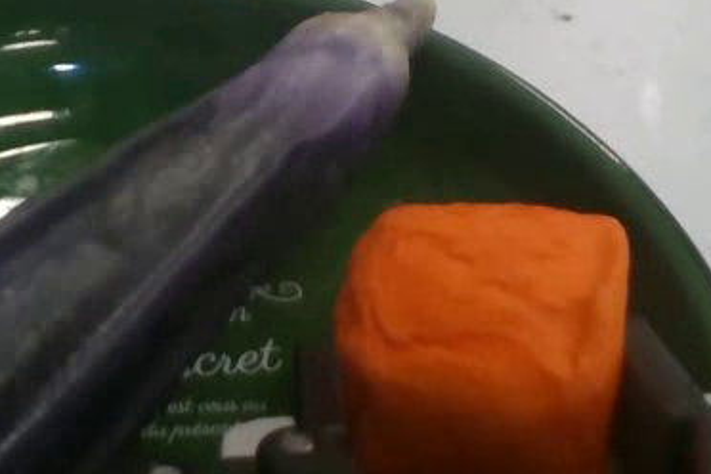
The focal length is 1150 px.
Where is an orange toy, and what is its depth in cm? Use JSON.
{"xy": [478, 312], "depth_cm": 16.7}
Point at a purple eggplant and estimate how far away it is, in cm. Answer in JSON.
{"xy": [27, 360], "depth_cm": 18.5}
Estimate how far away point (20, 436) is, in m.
0.18
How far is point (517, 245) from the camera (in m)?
0.18
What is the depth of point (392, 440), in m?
0.17
